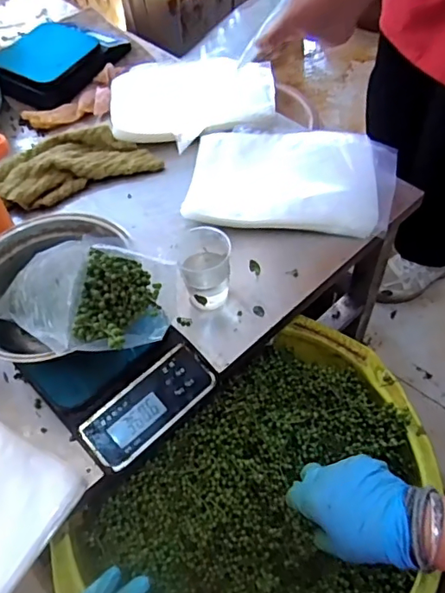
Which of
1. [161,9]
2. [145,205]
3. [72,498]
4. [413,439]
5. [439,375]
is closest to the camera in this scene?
[72,498]

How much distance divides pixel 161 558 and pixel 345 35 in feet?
1.902

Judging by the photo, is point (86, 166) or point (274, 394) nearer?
point (274, 394)

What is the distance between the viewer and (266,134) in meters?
0.783

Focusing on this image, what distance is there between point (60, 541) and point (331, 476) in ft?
0.918

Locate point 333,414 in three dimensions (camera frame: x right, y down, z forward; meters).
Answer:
(0.128, 0.137, 0.606)

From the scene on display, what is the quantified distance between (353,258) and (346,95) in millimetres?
1042

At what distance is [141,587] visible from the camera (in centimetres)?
47.2

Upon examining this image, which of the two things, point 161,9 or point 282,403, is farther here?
point 161,9

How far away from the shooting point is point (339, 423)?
59.9 cm

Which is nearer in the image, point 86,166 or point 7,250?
point 7,250

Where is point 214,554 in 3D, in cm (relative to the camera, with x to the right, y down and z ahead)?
(-0.8, 25.4, 51.1)

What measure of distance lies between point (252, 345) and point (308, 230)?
0.584 ft

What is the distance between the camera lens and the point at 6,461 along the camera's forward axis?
0.530 meters

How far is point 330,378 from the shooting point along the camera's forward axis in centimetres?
62.2

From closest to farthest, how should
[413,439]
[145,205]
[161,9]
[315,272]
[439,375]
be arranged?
1. [413,439]
2. [315,272]
3. [145,205]
4. [439,375]
5. [161,9]

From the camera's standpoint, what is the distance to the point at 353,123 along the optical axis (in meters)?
1.491

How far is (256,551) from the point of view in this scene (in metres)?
0.509

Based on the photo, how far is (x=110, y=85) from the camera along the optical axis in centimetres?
89.8

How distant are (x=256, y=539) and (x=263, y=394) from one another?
0.533ft

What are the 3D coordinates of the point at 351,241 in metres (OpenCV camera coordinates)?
(0.165, -0.071, 0.674)

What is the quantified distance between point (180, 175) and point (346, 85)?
39.66 inches

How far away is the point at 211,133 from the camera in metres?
0.787
